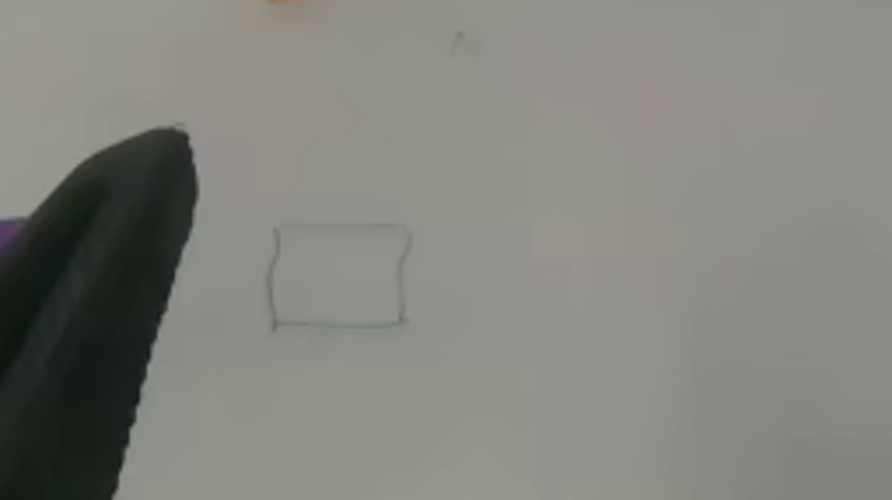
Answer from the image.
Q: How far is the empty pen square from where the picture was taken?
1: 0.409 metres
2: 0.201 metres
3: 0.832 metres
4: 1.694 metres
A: 1
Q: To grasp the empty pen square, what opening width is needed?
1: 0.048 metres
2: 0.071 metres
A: 1
